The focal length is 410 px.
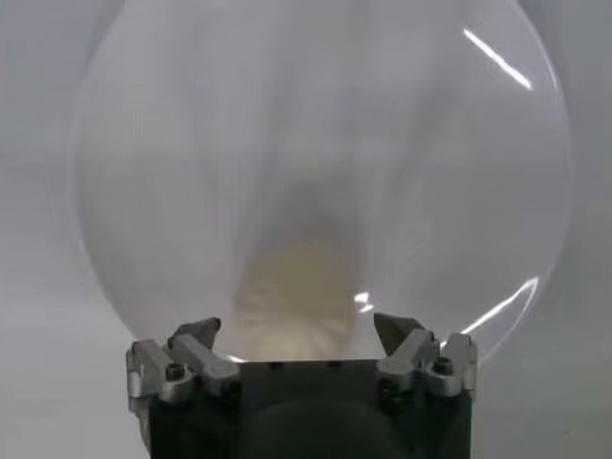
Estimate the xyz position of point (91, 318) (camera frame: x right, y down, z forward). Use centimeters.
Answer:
(-15.1, 6.3, 28.0)

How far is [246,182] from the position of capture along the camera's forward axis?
28.1cm

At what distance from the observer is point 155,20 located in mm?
255

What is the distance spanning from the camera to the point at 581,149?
0.974 ft

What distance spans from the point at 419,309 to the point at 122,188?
0.718ft

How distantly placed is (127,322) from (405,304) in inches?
7.50

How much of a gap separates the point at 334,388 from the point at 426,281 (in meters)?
0.162

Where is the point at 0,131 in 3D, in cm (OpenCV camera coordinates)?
(-21.0, -6.7, 27.2)

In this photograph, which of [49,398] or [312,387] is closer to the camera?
[312,387]

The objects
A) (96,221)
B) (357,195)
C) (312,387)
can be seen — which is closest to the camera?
(312,387)

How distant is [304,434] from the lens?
12.3 centimetres

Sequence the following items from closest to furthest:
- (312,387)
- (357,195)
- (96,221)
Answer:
(312,387) → (96,221) → (357,195)

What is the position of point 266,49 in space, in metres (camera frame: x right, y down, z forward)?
(-0.027, -0.120, 0.275)

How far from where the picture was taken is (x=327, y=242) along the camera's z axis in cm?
28.7

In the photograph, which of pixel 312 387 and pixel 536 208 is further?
pixel 536 208

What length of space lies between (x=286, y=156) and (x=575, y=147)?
8.03 inches

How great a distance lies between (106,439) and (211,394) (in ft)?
0.654

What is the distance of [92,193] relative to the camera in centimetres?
25.5

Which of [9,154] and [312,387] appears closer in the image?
[312,387]

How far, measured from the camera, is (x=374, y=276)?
0.290 m

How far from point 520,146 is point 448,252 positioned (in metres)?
0.085

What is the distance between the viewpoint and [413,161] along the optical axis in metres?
0.287

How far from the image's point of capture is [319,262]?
0.934 feet
